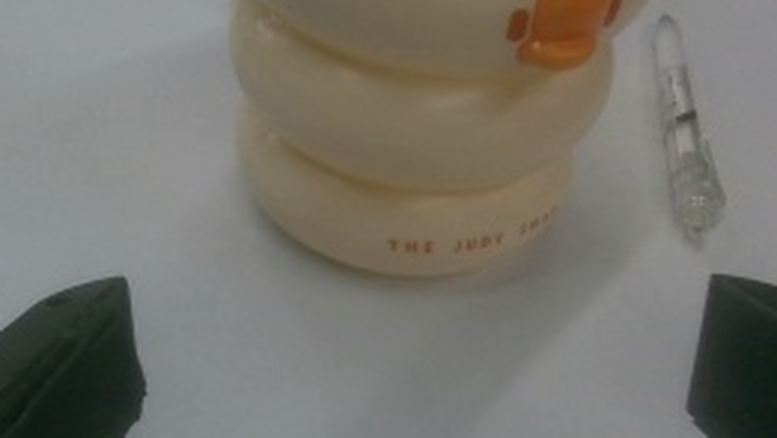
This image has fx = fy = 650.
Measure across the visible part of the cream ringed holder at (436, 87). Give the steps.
Actual span ≈ 9.2 cm
Edges: (242, 93), (605, 93)
Span in the image = 605 - 242 = 363 px
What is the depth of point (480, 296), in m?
0.190
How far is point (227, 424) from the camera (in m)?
0.158
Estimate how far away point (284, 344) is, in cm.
17.4
